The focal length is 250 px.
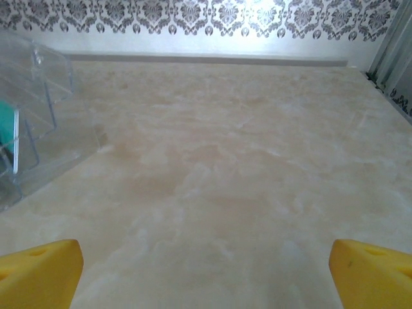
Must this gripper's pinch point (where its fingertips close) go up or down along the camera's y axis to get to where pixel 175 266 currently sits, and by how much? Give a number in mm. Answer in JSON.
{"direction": "down", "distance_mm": 42}

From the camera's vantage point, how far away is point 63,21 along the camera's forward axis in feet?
1.322

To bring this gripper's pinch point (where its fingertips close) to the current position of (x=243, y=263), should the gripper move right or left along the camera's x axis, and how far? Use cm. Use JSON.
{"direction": "right", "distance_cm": 2.6}

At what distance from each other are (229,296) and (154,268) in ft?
0.180

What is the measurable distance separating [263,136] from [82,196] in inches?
7.65

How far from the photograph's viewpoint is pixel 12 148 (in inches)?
7.69

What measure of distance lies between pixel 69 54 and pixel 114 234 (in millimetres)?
378

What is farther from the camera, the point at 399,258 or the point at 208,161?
the point at 208,161

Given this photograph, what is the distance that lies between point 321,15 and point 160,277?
439 mm

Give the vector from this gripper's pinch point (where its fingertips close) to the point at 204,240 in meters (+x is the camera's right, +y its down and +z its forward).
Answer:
(-0.001, 0.028, 0.100)

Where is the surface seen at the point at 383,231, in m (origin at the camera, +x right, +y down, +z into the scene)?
(0.144, 0.060, 0.203)

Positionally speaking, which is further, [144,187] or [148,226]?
[144,187]

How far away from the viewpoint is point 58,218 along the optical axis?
0.203 m

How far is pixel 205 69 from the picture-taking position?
0.410 m

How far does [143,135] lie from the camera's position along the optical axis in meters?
0.283

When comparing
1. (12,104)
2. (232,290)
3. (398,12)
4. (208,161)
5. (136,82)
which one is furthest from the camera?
(398,12)

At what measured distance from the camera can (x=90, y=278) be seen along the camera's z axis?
0.559ft

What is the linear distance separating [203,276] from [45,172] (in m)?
0.170

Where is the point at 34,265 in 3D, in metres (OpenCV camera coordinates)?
(-0.048, 0.030, 0.070)

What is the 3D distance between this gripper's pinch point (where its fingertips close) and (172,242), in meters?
0.105

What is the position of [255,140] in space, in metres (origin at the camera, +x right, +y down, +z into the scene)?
(0.055, -0.019, 0.283)

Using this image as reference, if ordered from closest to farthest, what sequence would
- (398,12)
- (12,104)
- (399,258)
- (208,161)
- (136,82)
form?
(399,258)
(12,104)
(208,161)
(136,82)
(398,12)

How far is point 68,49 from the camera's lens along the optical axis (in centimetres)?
43.2

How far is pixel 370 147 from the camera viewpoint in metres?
0.278

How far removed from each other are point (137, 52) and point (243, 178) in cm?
31.9

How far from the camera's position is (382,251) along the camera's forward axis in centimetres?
7.9

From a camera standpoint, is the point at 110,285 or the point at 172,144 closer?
the point at 110,285
